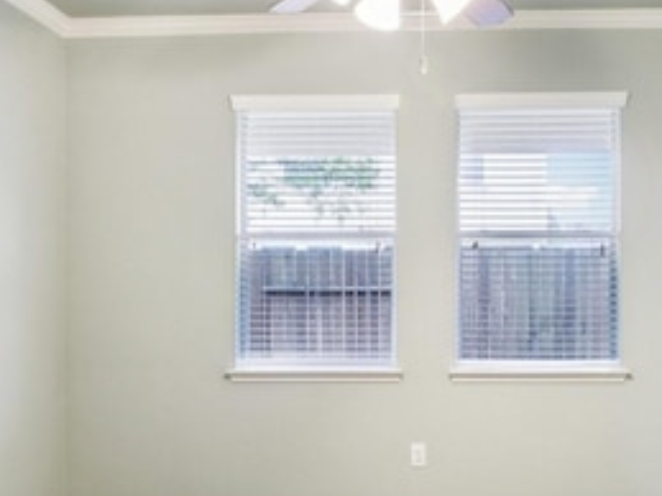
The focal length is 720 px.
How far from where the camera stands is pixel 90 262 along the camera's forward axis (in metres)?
4.18

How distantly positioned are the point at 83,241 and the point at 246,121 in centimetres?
111

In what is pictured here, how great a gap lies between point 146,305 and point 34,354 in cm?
59

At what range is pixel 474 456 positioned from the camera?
371 centimetres

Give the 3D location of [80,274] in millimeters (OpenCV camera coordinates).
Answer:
(-1327, 163, 4188)

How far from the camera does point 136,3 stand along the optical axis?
396 cm

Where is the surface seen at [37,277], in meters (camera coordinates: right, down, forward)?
(-1.47, 0.17, 3.96)

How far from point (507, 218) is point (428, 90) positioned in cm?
81

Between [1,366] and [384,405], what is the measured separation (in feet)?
6.11

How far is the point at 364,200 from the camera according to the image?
3944 mm

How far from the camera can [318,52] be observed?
4.01 meters

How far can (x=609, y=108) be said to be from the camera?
371 cm

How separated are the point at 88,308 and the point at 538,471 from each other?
260cm

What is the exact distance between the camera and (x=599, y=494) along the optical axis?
3.57m

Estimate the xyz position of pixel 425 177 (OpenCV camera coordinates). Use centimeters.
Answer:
(53, -37, 386)

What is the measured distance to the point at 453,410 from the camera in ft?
12.3

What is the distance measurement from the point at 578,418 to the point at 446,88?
1902 millimetres

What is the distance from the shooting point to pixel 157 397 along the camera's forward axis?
406 cm
